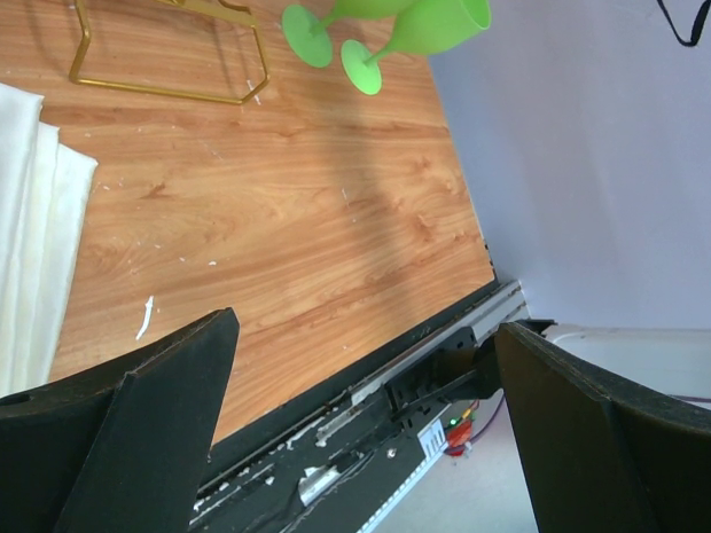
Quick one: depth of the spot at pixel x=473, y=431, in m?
0.591 m.
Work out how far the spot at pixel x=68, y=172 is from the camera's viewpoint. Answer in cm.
30.6 cm.
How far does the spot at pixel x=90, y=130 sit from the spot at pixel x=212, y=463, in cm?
26.9 cm.
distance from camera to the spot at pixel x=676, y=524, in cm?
6.3 cm.
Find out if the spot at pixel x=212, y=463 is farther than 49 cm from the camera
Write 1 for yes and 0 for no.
0
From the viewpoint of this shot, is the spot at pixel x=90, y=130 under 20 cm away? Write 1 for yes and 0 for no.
0
